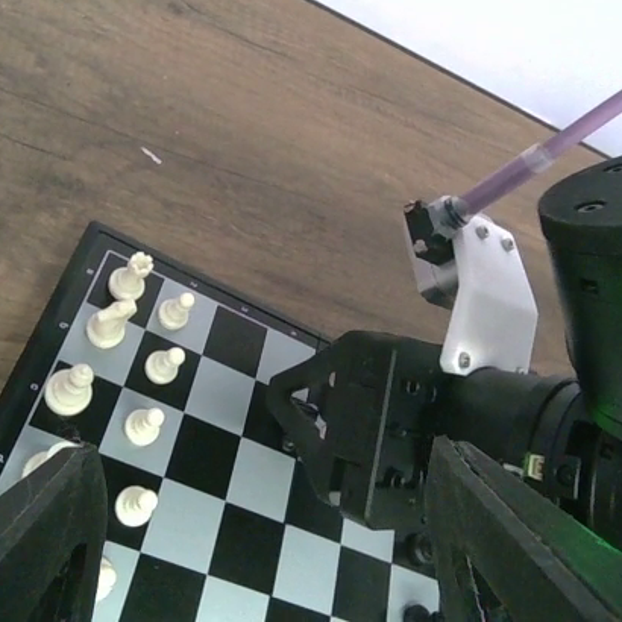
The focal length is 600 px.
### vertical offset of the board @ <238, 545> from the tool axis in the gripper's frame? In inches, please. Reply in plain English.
The gripper should go 6.2 inches down.

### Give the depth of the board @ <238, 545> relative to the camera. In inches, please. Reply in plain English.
Estimated at 10.5 inches.

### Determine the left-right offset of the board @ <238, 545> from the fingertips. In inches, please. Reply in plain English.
Should be 0.5 inches left.

